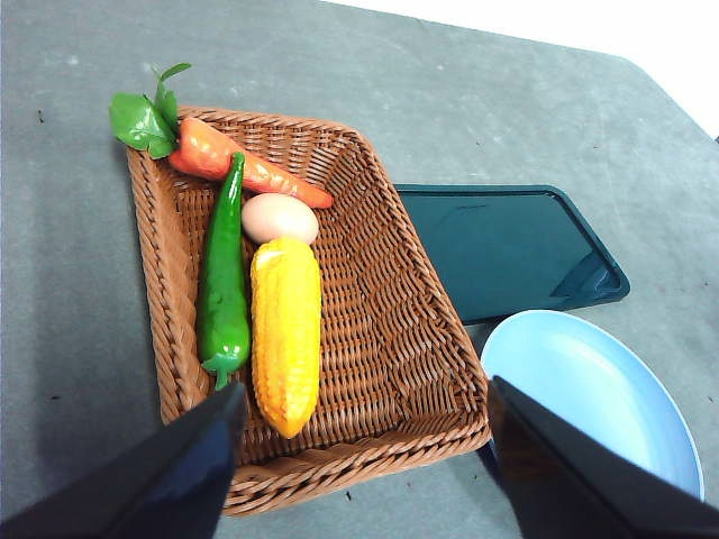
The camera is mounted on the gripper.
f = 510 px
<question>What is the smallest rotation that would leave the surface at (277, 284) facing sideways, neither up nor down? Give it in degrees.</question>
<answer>60</answer>
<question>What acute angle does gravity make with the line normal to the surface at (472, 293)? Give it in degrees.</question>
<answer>1</answer>
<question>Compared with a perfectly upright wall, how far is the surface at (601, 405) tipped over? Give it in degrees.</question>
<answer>90</answer>
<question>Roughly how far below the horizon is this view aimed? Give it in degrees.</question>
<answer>47</answer>
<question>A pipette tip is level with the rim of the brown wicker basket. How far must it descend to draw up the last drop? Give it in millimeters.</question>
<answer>57</answer>
